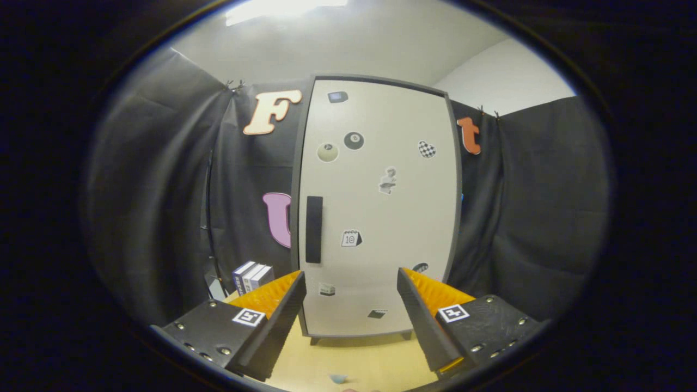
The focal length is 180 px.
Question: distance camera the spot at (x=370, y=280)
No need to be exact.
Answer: 36 centimetres

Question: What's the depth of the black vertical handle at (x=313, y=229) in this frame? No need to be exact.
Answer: 32 centimetres

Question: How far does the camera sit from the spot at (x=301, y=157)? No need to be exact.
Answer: 33 centimetres

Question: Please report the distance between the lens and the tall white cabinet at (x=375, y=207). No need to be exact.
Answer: 34 centimetres

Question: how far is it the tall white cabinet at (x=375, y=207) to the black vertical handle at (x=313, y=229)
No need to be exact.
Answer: 13 centimetres

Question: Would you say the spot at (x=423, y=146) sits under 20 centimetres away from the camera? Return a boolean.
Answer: false

